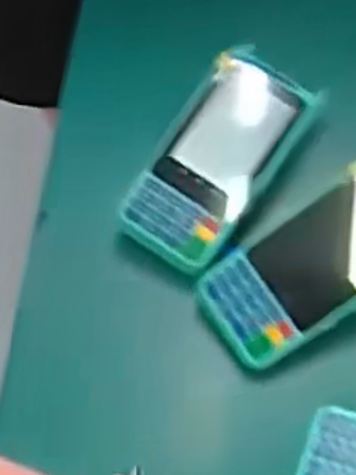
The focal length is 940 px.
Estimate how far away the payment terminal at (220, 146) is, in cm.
66.3
